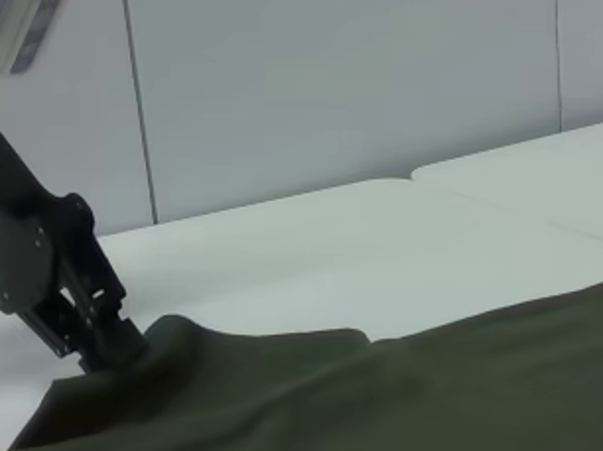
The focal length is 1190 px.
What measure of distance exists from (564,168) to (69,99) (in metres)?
0.39

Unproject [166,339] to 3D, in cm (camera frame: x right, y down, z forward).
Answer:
(-7.0, 6.0, 62.2)

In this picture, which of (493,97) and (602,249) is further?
(493,97)

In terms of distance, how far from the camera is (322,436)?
52.8 cm

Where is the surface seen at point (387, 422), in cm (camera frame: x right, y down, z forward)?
(3.8, 8.8, 53.5)

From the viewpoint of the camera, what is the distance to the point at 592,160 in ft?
3.18

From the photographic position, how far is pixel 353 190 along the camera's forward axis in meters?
0.96

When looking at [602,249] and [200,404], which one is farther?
[602,249]

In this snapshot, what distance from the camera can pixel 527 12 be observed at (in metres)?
1.03

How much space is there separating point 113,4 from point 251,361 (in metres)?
0.35

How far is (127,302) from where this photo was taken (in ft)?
2.45

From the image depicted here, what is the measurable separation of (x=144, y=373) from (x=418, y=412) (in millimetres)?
142

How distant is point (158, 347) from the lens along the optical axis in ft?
2.02

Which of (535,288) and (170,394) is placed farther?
(535,288)

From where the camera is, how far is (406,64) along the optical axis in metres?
0.99

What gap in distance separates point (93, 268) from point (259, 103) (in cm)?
35.7

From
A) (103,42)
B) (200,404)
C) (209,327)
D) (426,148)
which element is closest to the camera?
(200,404)

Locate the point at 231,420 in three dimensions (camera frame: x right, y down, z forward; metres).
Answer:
(-0.032, 0.089, 0.546)

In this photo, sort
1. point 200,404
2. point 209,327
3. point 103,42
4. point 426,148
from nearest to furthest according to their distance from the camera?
point 200,404
point 209,327
point 103,42
point 426,148

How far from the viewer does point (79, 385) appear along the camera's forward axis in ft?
1.92

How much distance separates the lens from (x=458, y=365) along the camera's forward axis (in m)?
0.60

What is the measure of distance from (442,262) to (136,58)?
28.3cm

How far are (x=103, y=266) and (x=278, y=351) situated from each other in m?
0.10
